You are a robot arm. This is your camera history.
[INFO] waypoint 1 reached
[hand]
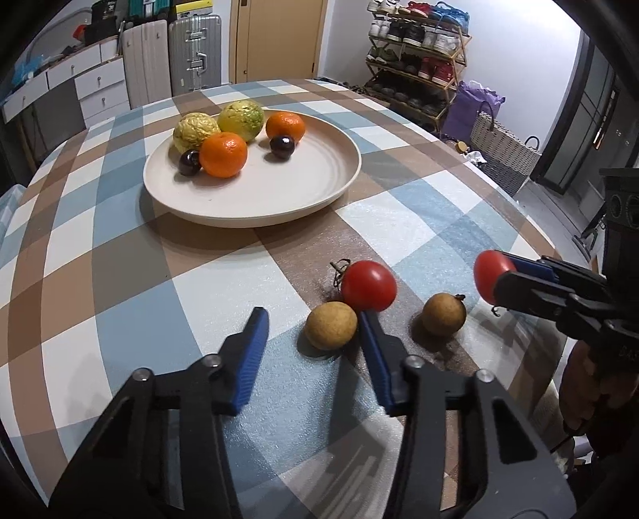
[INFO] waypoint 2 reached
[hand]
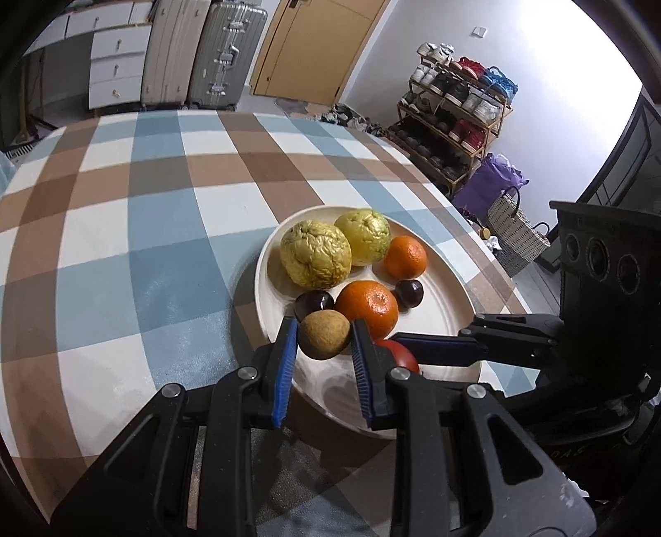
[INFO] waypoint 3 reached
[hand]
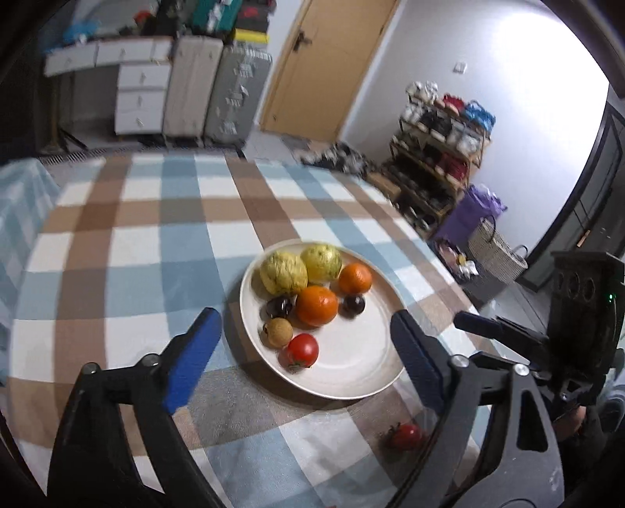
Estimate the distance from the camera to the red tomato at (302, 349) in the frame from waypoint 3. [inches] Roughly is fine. 8in.
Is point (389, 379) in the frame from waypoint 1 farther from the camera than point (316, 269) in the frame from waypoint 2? No.
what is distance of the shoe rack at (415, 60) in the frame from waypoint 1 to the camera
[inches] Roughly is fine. 45in.
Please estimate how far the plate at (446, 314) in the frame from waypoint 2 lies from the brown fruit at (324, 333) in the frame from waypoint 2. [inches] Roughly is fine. 6in.
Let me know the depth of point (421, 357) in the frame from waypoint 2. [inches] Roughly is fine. 5in.
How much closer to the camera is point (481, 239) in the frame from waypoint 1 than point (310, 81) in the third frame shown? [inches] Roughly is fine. 68in.
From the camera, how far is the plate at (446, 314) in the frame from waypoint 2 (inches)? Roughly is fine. 9in.
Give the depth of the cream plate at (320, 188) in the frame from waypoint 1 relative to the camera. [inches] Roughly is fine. 8in.
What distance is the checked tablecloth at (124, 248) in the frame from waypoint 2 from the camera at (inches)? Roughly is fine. 6in.
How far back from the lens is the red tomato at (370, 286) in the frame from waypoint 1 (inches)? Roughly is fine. 5in.
